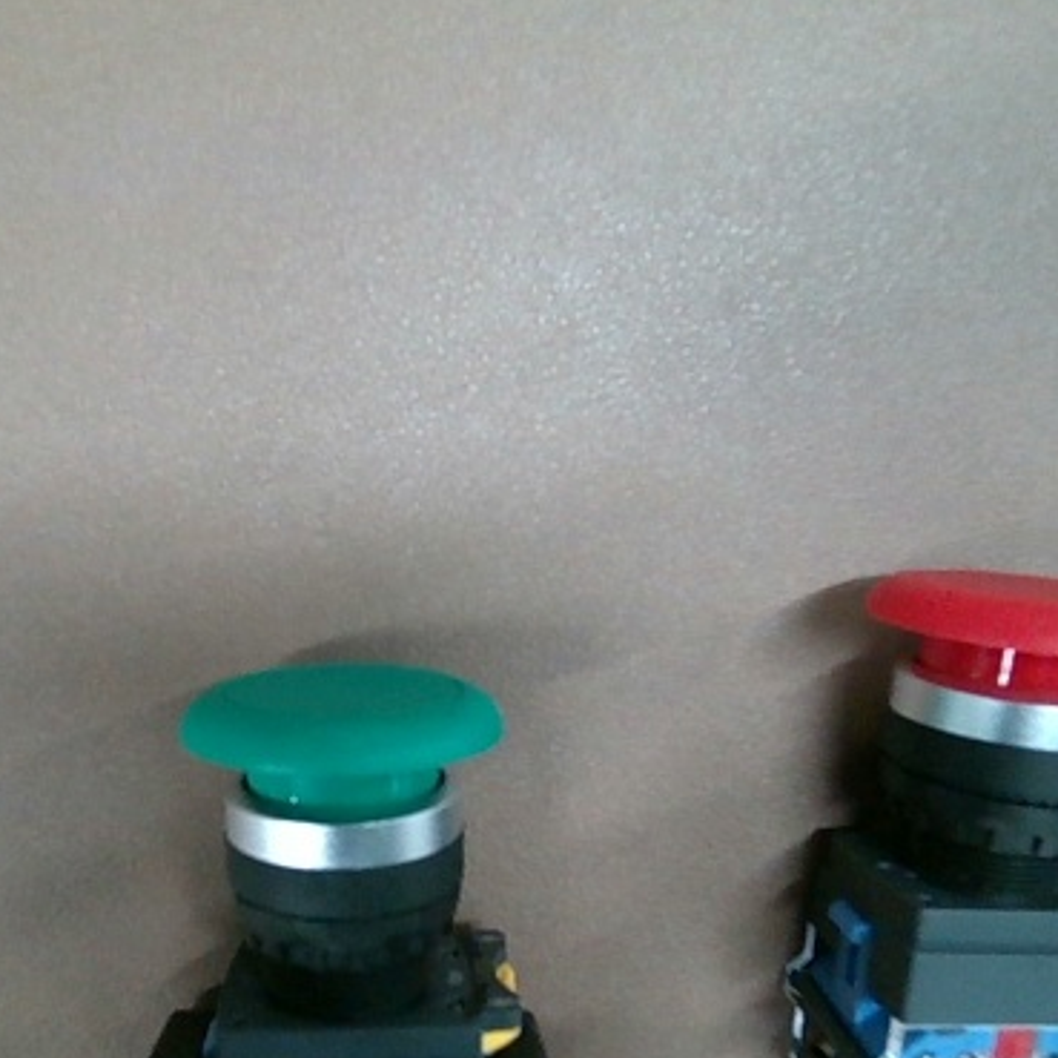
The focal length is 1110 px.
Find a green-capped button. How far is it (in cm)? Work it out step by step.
Location: (334, 744)
Edges: (184, 742), (497, 742)
Apparent size = 497 − 184 = 313 px
Real size ≈ 3.6 cm
Distance = focal length × real size ÷ apparent size = 1110 × 3.6 ÷ 313 = 12.8 cm
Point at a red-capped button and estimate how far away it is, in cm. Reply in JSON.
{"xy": [1027, 637], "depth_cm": 12.1}
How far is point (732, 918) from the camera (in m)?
0.157
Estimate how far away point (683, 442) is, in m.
0.146
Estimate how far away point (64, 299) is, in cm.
13.8
